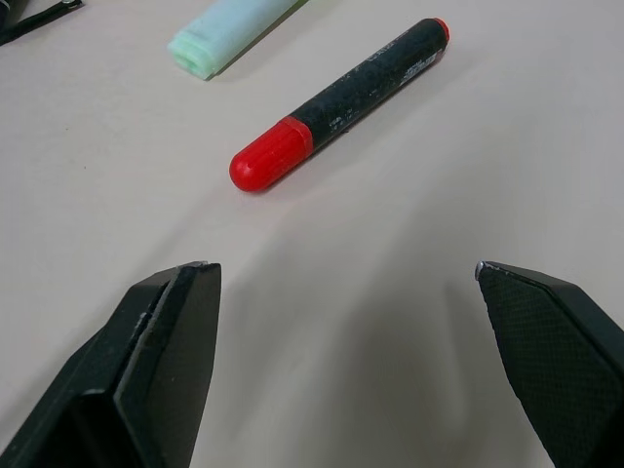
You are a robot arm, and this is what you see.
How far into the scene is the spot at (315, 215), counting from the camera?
around 14.4 centimeters
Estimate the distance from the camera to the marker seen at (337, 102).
around 15.2 centimeters
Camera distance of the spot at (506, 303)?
around 8.7 centimeters
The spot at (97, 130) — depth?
around 16.6 centimeters
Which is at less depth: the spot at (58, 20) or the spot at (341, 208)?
the spot at (341, 208)
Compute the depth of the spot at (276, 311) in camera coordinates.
around 12.7 centimeters
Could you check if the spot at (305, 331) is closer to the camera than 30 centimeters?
yes
